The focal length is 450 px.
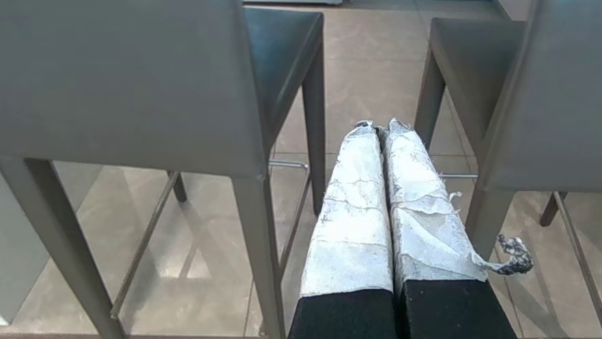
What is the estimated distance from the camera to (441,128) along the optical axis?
4.690 feet

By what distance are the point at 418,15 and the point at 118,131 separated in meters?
1.860

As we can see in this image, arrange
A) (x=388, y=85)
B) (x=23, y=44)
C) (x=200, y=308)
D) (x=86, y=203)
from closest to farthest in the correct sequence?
(x=23, y=44) < (x=200, y=308) < (x=86, y=203) < (x=388, y=85)

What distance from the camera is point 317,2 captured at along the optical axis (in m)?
2.114

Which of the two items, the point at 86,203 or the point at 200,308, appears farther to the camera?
the point at 86,203

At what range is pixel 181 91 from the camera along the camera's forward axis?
46.2 centimetres

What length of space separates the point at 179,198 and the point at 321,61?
1.932 feet

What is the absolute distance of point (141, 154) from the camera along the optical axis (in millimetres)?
540

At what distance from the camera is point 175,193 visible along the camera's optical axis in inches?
47.42

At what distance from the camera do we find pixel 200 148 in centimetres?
51.5

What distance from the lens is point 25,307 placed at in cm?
101.1

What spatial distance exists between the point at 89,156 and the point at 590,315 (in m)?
1.033

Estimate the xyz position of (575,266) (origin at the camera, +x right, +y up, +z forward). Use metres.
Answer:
(0.670, -0.237, 1.019)

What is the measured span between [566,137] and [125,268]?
977 millimetres

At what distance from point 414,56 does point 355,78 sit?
306 millimetres

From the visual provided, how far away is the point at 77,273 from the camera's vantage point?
2.476 ft

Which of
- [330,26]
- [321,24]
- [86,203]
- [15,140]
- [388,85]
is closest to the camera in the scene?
[15,140]

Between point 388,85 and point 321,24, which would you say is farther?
point 388,85

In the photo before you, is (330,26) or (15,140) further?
(330,26)

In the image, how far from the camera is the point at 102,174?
1.326 meters

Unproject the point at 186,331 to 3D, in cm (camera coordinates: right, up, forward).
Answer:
(-23.9, -34.3, 95.8)

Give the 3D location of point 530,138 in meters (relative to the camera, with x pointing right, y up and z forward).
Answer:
(0.250, 0.034, 0.458)

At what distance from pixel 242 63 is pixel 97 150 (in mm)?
234
